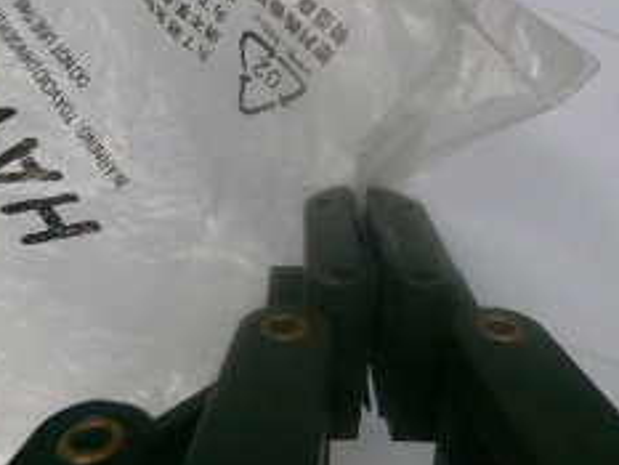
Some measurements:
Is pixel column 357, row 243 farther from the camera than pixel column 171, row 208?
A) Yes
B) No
B) No

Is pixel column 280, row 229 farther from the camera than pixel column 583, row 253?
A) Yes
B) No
B) No

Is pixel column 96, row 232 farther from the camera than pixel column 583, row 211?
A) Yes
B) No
B) No

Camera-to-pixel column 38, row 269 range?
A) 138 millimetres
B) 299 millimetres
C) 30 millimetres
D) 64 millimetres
A) 138 millimetres

